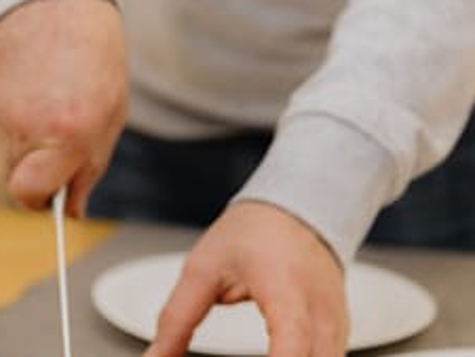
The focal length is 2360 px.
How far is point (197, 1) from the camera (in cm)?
205.5
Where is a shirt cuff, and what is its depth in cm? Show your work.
Pixel: (326, 178)
Edges: (271, 146), (378, 212)
Size in pixels = sqrt((378 - 271)^2 + (212 - 146)^2) = 126 px
Real size: about 8.5 cm
Distance = focal length * real size / size in pixels = 2360 * 8.5 / 126 = 159.2 cm
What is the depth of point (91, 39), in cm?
162.0
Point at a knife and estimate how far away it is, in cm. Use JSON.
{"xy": [64, 305], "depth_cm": 155.4}
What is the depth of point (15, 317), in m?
1.864
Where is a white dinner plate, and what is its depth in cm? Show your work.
Pixel: (243, 322)
Edges: (91, 296), (433, 313)
Size in pixels = sqrt((433 - 91)^2 + (313 - 296)^2) = 342 px
Real size: about 26.8 cm
Distance = focal length * real size / size in pixels = 2360 * 26.8 / 342 = 184.9 cm
